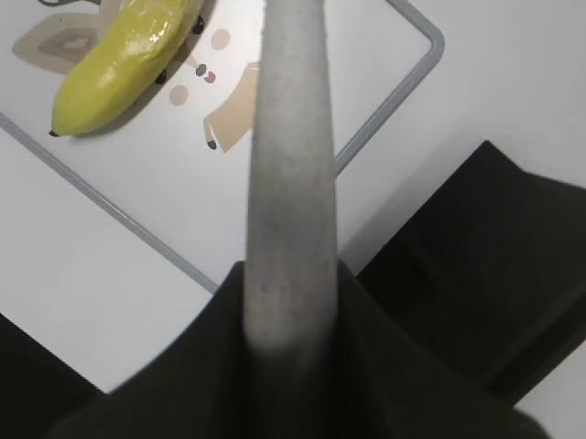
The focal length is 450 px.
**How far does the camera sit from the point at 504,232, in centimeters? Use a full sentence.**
The camera sees the point at 504,232 at a depth of 24.0 centimeters.

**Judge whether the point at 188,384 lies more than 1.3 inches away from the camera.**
yep

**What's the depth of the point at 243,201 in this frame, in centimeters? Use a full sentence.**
Measured from the camera, the point at 243,201 is 29.8 centimeters away.

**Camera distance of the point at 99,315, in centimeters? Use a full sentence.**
The distance from the camera to the point at 99,315 is 33.0 centimeters.

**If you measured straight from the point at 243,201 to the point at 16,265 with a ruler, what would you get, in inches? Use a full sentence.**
The point at 243,201 and the point at 16,265 are 6.9 inches apart.

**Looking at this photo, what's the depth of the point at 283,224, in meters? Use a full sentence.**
The point at 283,224 is at a depth of 0.083 meters.

